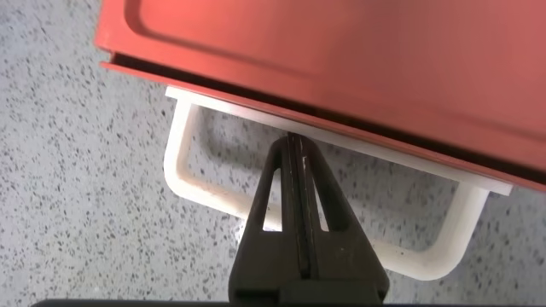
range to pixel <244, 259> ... 0.070 m
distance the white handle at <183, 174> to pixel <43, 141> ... 0.142 m
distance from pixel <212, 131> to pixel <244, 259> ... 0.126 m
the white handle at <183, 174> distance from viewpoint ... 0.145 m
